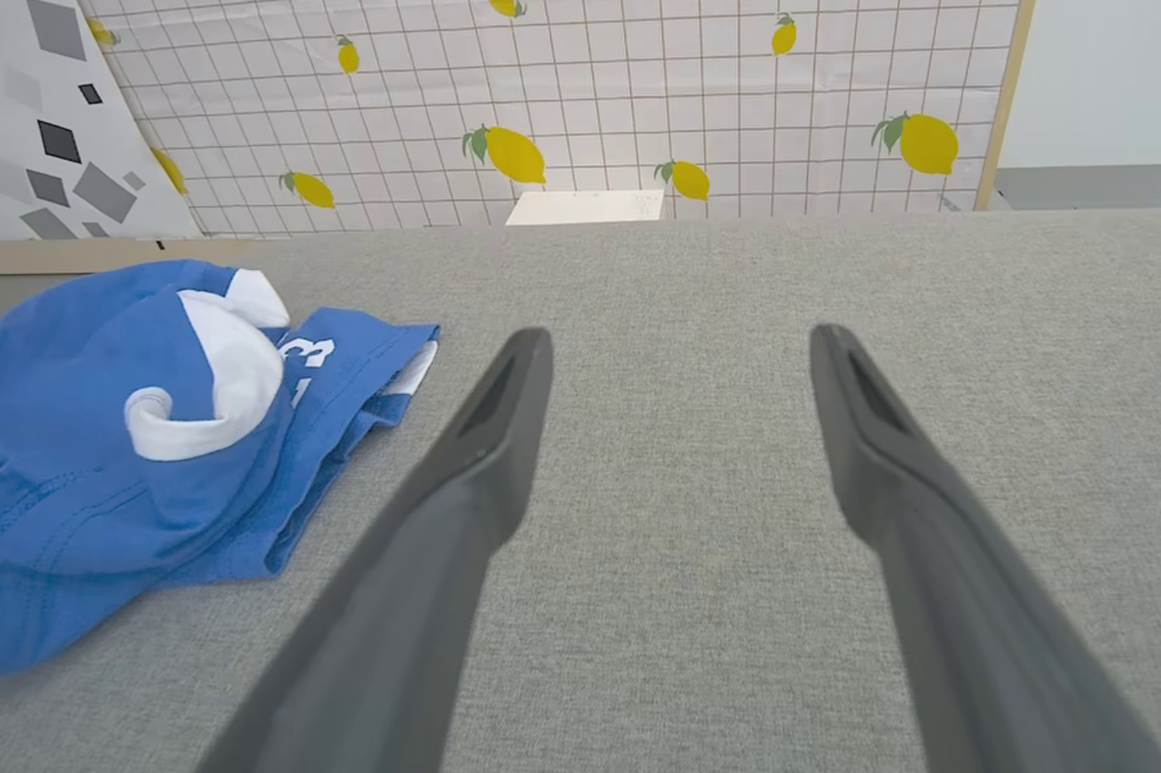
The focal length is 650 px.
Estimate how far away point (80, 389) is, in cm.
25.6
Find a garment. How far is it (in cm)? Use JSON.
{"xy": [144, 422], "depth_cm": 22.2}
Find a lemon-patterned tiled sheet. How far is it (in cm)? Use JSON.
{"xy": [422, 29], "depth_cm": 85.8}
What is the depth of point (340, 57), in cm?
89.0
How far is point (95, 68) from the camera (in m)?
0.93
